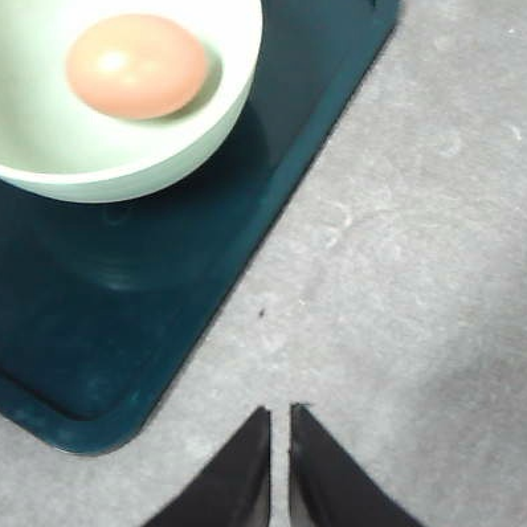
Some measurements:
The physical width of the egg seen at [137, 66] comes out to 0.04 m.
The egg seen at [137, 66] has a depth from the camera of 0.25 m.
